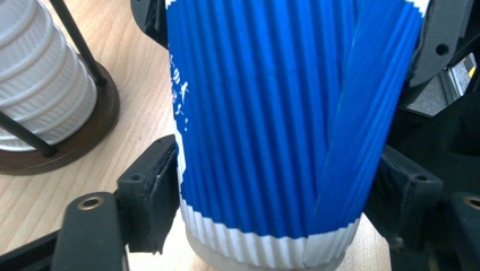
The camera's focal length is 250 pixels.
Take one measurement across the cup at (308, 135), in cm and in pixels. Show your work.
Real size ≈ 5.2 cm
Edge pixels: (176, 135), (386, 135)
Size in the image = 386 − 176 = 210 px
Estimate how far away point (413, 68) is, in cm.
7.1
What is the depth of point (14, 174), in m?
0.164
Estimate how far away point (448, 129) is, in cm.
22.7
